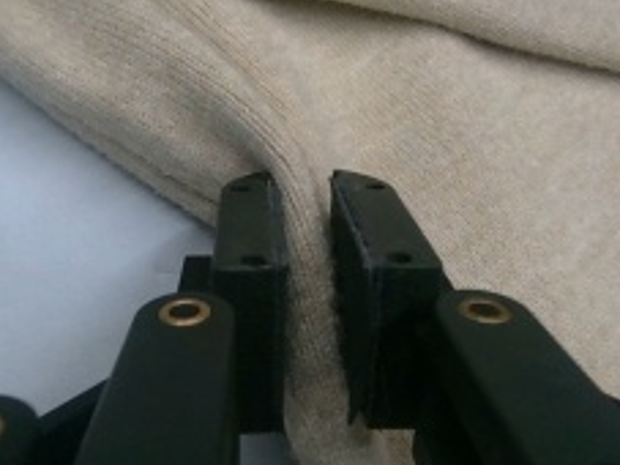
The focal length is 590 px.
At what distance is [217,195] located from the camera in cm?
10.2

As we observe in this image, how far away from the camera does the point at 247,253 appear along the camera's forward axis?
79mm

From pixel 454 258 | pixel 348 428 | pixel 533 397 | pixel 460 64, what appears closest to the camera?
pixel 533 397

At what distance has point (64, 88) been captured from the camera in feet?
0.339

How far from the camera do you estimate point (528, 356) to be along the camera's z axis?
0.223 feet

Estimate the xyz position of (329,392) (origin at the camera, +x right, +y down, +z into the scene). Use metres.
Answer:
(0.003, 0.023, 0.086)

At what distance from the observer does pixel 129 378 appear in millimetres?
61

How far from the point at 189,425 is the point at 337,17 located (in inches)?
3.99

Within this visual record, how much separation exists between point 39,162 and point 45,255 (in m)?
0.018

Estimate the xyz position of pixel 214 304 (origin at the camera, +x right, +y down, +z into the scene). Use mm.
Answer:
(-12, 9, 74)

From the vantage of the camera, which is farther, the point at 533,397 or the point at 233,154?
the point at 233,154

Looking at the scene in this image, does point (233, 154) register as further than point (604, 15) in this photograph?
No

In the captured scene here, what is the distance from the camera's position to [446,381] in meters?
0.071

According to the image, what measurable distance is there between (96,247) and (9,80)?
36 mm

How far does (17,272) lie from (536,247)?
9.2 cm

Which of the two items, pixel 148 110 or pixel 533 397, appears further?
pixel 148 110

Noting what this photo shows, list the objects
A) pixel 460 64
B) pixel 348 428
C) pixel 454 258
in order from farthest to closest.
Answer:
pixel 460 64 → pixel 454 258 → pixel 348 428

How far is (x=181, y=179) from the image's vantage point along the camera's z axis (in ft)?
0.339

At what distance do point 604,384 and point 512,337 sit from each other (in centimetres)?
3.8

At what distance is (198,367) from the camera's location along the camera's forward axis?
6.3cm

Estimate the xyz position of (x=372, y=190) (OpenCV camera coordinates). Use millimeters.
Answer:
(10, -7, 98)

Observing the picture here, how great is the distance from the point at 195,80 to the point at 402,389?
0.061 m

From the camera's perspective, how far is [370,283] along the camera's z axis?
0.254ft
